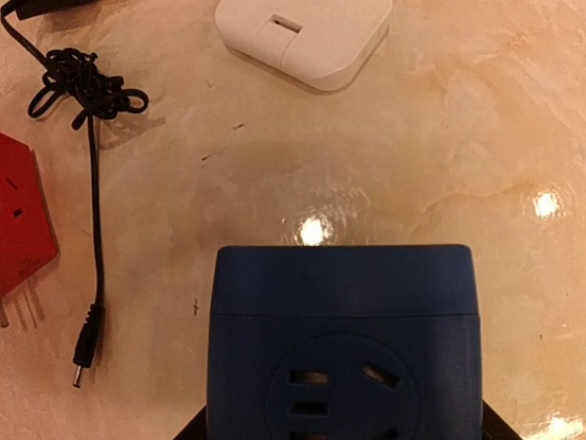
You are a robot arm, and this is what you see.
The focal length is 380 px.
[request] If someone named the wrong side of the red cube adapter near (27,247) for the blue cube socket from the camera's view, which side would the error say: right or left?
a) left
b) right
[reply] a
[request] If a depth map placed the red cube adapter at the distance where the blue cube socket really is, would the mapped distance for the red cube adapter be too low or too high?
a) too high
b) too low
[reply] b
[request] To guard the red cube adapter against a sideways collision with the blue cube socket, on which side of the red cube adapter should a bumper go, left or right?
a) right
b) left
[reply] a
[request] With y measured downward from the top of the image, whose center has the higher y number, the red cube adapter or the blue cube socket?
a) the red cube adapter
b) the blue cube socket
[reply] b
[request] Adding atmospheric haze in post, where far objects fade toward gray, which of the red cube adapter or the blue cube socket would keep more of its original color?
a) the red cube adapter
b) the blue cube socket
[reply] b
